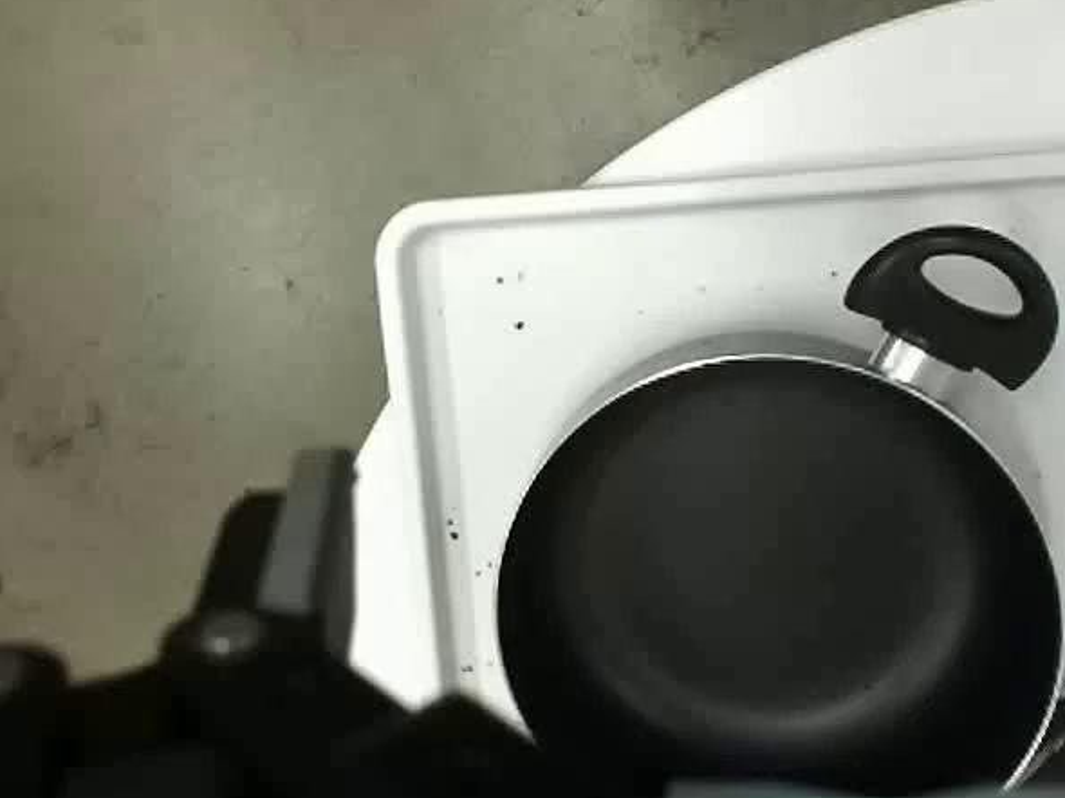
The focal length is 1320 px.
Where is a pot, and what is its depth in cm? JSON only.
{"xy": [777, 571], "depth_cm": 70.5}
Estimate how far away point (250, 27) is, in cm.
158.3
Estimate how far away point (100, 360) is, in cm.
172.8
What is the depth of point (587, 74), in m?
1.499
